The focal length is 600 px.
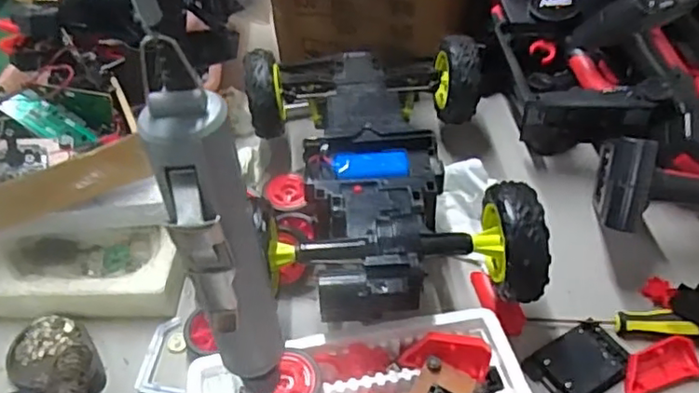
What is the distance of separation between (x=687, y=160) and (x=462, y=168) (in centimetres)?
20.7

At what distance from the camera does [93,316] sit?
1.791ft

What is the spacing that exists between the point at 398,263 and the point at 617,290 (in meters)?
0.23

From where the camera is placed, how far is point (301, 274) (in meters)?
0.56

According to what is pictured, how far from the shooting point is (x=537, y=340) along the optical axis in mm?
515

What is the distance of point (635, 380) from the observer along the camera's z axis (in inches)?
19.41

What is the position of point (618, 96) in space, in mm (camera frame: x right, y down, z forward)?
(263, -99, 601)

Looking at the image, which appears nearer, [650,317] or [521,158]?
[650,317]

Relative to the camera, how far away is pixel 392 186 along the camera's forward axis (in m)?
0.54

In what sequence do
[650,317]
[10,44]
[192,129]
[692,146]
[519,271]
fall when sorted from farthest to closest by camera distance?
[10,44] → [692,146] → [650,317] → [519,271] → [192,129]

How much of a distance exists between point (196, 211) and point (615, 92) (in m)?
0.51

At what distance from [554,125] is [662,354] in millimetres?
245

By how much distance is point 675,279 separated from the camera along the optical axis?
558 millimetres

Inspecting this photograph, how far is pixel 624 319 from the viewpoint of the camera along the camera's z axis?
0.53 metres

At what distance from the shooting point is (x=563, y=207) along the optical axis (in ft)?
2.06

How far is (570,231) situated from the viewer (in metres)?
0.60

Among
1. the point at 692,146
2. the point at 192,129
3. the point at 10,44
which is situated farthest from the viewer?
the point at 10,44

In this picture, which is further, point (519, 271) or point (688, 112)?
point (688, 112)

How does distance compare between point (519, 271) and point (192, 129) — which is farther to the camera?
point (519, 271)

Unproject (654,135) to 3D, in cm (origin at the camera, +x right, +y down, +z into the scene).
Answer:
(29.8, -6.0, 60.0)

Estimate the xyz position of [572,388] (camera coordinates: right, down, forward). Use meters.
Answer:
(0.174, 0.150, 0.483)

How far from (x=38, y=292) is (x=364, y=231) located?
30.3cm

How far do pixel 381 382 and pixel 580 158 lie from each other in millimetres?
364
